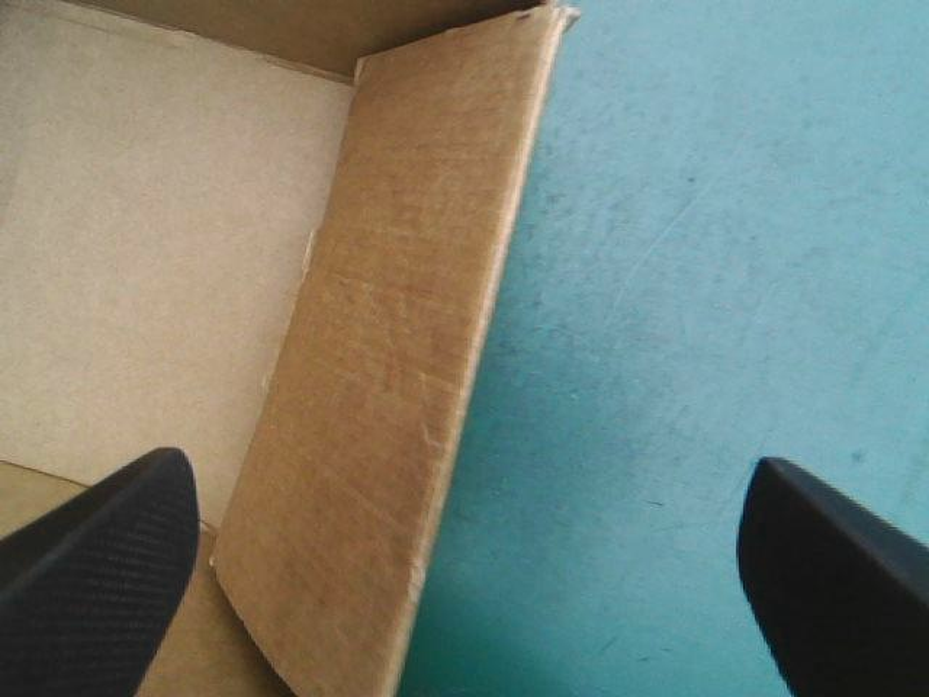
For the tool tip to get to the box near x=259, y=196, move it 8cm to the left, 2cm up and 17cm forward.
